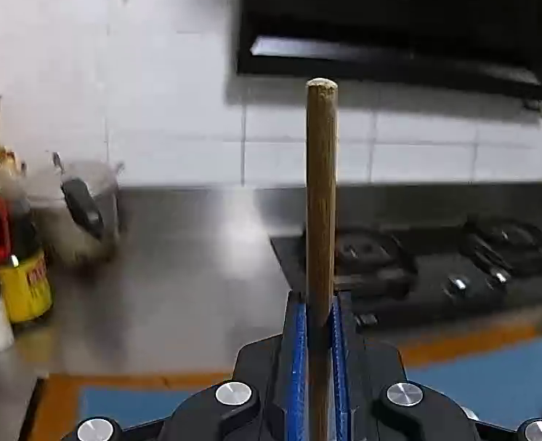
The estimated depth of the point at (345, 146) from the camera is 1100mm.
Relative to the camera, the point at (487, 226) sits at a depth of 1038mm.
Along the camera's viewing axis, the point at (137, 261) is 926mm out.
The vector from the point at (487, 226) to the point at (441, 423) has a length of 1100mm.
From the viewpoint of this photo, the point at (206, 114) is 1013mm away.
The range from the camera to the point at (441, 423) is 66mm.
